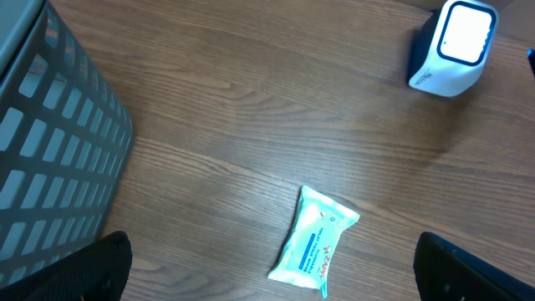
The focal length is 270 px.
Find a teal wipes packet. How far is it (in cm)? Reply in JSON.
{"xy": [323, 217], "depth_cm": 37.3}
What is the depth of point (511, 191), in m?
0.435
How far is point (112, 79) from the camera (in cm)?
41.4
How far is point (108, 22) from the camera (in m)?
0.434
